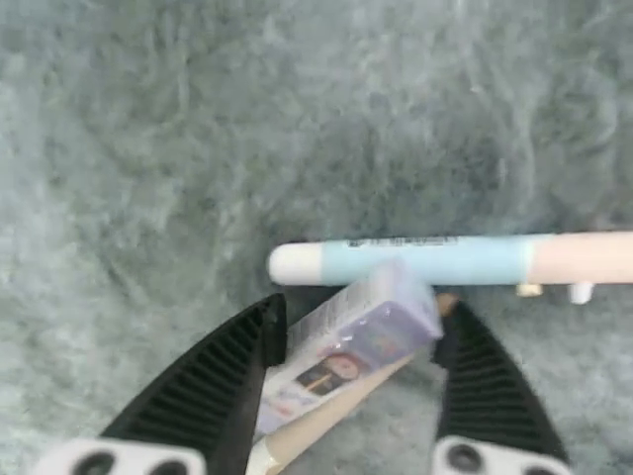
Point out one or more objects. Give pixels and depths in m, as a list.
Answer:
- pen [426, 258]: 0.110 m
- small purple packet [336, 351]: 0.106 m

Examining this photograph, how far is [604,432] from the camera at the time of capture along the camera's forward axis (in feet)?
0.41

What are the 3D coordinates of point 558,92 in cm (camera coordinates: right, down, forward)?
(5.4, -3.4, 10.4)

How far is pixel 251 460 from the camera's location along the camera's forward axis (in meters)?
0.13

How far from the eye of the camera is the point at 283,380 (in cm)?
11.1

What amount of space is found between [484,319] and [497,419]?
0.130 ft

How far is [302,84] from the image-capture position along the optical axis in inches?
4.43

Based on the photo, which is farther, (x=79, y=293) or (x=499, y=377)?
(x=79, y=293)

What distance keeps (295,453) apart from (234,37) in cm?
11.6

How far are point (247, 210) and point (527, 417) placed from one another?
8.2 centimetres

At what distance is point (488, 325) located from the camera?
0.398ft

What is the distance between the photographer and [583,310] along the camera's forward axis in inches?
4.56

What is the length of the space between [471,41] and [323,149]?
0.141ft

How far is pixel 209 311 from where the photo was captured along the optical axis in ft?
0.44

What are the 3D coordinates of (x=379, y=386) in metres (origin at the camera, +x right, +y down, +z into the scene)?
(0.016, 0.043, 0.131)

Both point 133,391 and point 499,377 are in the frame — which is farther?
point 133,391

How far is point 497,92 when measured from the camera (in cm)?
10.6
